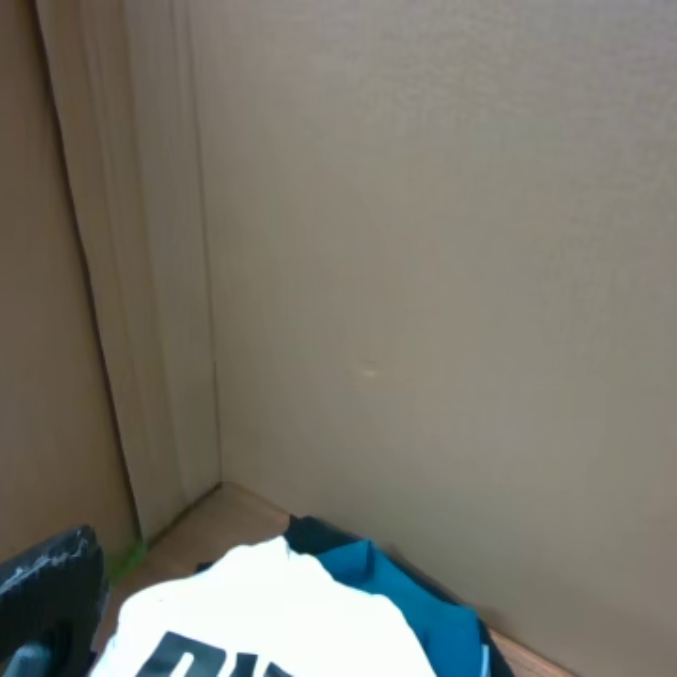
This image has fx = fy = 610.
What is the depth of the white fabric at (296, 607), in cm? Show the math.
Physical size ~ 20.3 cm
Endpoints: (123, 607), (393, 607)
Apparent size = 393 - 123 = 270 px
Distance = focal length * physical size / apparent size = 610 * 20.3 / 270 = 45.9 cm
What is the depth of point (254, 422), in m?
0.625
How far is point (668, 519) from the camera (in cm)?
41.6
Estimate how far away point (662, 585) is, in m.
0.447
